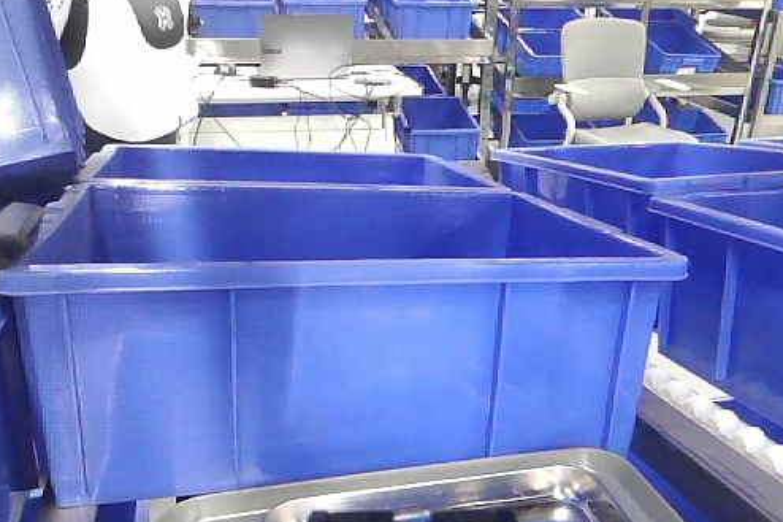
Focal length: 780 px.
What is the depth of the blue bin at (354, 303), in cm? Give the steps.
Physical size ≈ 45.9 cm
Opposite edges: (21, 335), (685, 272)
Size in the image = √((685 − 21)² + (335 − 272)²) = 667 px
Distance = focal length × physical size ÷ size in the image = 780 × 45.9 ÷ 667 = 53.7 cm
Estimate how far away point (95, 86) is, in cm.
154.5
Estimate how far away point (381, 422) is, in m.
0.578
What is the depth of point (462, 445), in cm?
60.2
